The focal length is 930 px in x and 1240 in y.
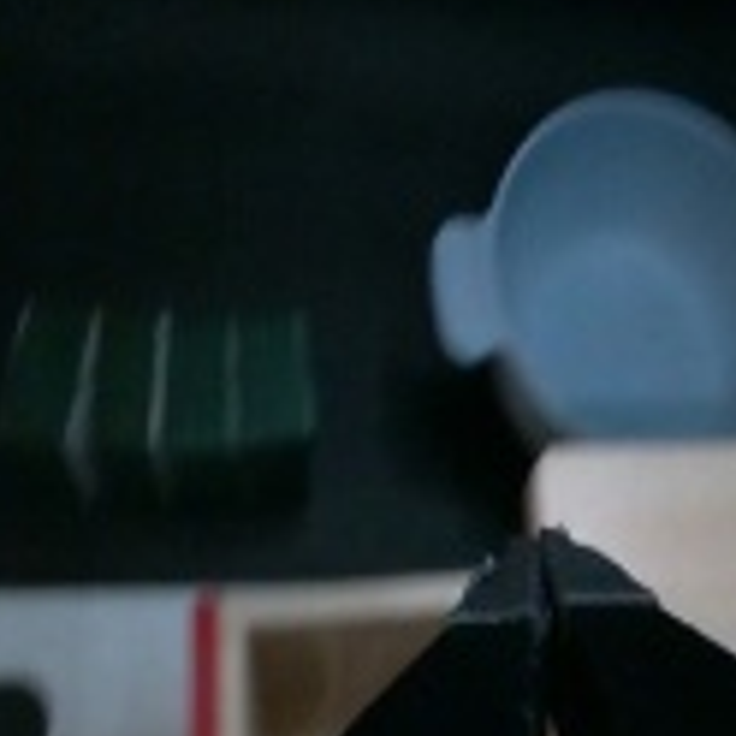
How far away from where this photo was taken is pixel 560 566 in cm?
12.2

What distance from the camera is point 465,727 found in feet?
0.283

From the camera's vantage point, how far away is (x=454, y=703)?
91 mm

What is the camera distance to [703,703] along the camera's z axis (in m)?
0.086

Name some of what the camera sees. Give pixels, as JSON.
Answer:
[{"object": "blue-grey bowl", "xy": [644, 258]}]
